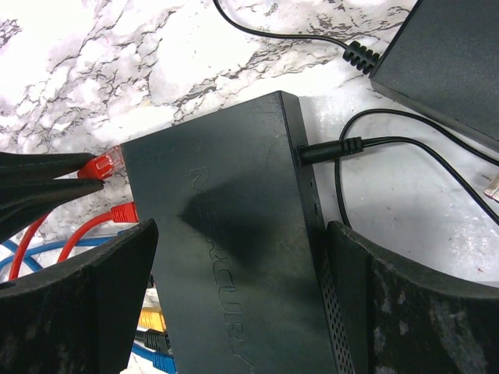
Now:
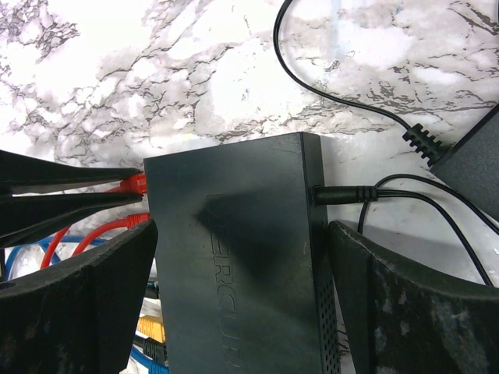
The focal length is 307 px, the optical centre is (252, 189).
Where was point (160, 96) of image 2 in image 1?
[112, 75]
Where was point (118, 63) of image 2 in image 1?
[66, 51]
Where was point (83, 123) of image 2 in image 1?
[41, 120]
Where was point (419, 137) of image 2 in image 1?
[357, 53]
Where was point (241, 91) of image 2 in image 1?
[190, 53]
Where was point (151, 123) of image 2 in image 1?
[108, 105]
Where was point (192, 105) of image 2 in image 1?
[146, 77]
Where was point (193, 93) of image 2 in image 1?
[145, 66]
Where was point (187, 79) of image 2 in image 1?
[136, 53]
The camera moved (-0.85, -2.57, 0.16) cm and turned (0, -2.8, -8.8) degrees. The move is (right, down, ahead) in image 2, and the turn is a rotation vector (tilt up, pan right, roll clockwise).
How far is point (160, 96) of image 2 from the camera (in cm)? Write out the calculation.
Same point in image 1: (112, 75)
Lens distortion: small
Corrected for the turn = (112, 75) rotated by (0, 2.8, 8.8) degrees = (148, 59)
Shift in y = 59 - 96 = -37 px
Pixels from centre = 59 - 189 = -130 px
Depth = (focal length · move down - pixels from centre · move ahead) / shift = (307 · (-2.57) - (-130) · 0.16) / (-37) = (-788.99 - (-20.8)) / (-37) = -768.19 / (-37) = 20.8 cm
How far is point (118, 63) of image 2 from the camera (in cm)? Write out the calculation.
Same point in image 1: (66, 51)
Lens distortion: small
Corrected for the turn = (66, 51) rotated by (0, 2.8, 8.8) degrees = (108, 30)
Shift in y = 30 - 63 = -33 px
Pixels from centre = 30 - 189 = -159 px
Depth = (focal length · move down - pixels from centre · move ahead) / shift = (307 · (-2.57) - (-159) · 0.16) / (-33) = (-788.99 - (-25.44)) / (-33) = -763.55 / (-33) = 23.1 cm
